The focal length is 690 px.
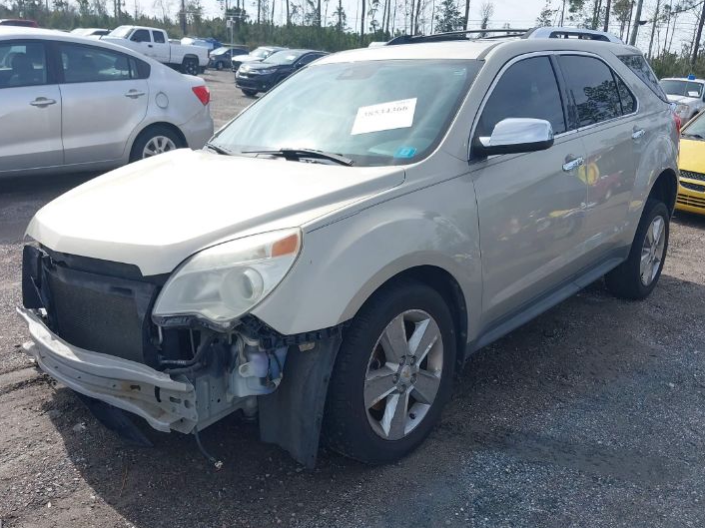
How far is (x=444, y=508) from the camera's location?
111 inches

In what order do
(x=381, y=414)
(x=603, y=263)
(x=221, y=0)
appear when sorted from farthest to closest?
(x=221, y=0)
(x=603, y=263)
(x=381, y=414)

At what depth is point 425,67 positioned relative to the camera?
374cm

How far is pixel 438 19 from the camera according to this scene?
61630mm

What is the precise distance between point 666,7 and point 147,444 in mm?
52210

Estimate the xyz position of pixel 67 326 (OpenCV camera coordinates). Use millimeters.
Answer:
(-1223, 270, 2953)

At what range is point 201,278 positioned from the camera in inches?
99.3

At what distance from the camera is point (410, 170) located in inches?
122

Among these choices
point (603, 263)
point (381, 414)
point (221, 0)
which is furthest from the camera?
point (221, 0)

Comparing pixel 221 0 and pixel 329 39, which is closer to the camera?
pixel 329 39

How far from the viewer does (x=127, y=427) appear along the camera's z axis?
2.84 metres

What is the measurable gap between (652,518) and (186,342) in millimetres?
2012

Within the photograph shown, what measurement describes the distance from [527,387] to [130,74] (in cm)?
599

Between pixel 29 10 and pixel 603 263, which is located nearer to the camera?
pixel 603 263

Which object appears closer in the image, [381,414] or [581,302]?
[381,414]

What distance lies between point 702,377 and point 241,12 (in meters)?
68.5

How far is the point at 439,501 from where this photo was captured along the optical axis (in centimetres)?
287

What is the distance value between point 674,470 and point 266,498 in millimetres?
1858

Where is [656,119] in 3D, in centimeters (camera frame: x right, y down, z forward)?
(227, -108, 514)

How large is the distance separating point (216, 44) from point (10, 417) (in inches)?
2098

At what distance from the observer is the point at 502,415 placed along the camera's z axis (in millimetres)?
3581

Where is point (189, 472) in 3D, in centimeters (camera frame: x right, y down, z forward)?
(-71, 91, 299)

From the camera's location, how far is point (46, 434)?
3.23 meters
